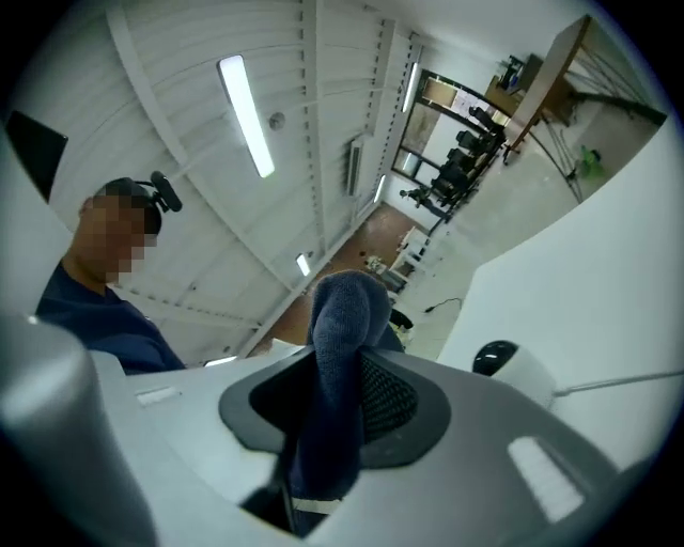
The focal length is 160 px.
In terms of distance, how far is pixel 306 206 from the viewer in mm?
3174

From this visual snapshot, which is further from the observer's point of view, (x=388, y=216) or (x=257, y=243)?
(x=388, y=216)

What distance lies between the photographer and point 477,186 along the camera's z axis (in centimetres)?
300.7

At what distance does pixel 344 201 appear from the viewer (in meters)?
4.435

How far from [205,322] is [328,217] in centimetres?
366.3

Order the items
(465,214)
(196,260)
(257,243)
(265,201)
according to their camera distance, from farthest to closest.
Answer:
(465,214)
(257,243)
(265,201)
(196,260)

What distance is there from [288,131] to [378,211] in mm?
4400

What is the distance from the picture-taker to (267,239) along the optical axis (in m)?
2.811

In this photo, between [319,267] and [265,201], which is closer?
[265,201]

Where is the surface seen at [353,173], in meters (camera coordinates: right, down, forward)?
(0.324, -2.127, 3.311)

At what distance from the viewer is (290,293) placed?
4834mm

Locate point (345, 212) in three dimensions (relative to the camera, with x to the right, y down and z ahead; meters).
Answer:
(0.219, -1.774, 4.908)

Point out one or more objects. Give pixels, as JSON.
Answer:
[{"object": "cloth", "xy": [337, 364]}]

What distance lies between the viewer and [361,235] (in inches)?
206.85

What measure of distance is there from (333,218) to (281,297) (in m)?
2.834

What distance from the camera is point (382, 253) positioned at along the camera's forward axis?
197.91 inches

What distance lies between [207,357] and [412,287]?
5090 millimetres

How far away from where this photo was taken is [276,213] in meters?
2.581
